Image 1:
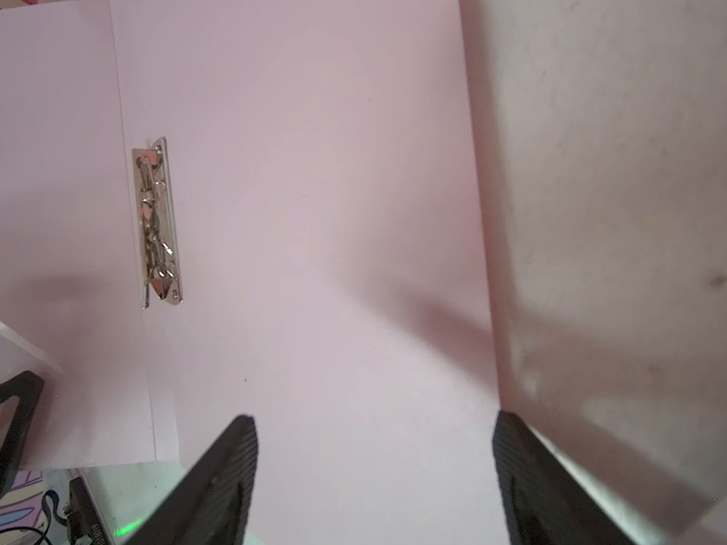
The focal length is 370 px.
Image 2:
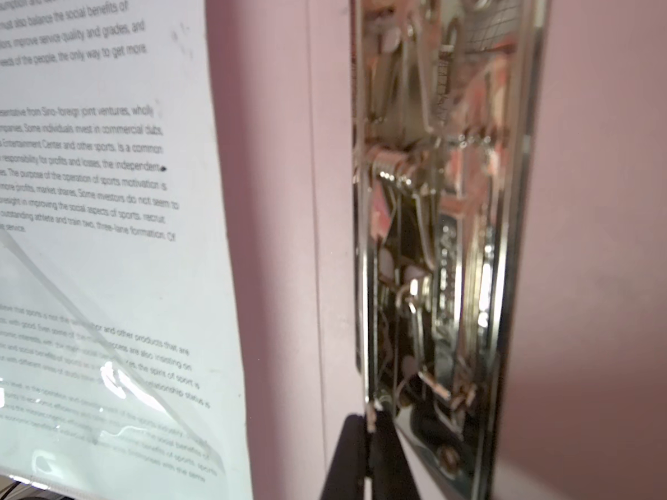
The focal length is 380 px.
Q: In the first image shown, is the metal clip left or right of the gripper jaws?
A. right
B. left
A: B.
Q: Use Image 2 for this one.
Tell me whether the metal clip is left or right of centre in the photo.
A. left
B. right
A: B.
